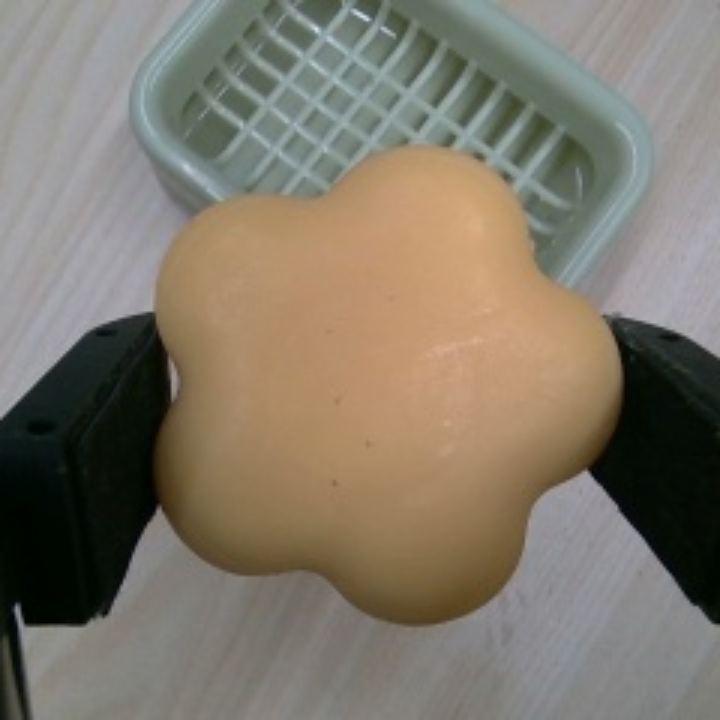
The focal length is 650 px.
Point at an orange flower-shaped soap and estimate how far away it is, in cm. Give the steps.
Pixel: (397, 370)
Opposite edges: (388, 151), (388, 619)
Apparent size = 619 − 151 = 468 px
True size ≈ 6.1 cm
Depth = focal length × true size / apparent size = 650 × 6.1 / 468 = 8.5 cm
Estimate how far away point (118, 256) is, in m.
0.193
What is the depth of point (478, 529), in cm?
7.9
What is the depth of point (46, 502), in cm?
6.9
